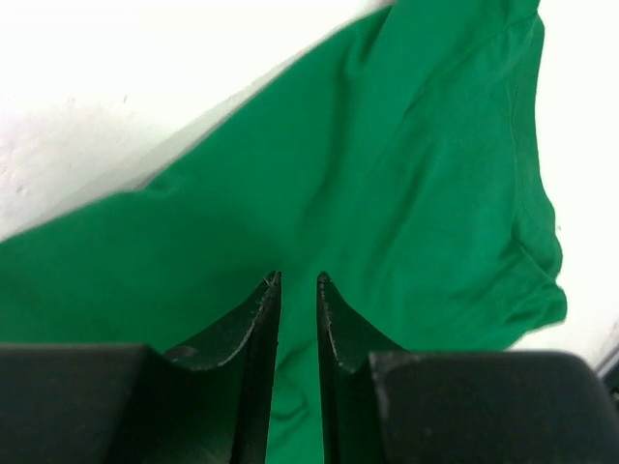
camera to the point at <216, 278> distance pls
approx. 15.8 cm
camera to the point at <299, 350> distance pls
approx. 18.2 cm
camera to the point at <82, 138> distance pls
approx. 12.8 cm
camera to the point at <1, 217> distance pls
approx. 12.4 cm
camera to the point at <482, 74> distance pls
approx. 18.8 cm
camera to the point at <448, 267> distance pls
approx. 21.6 cm
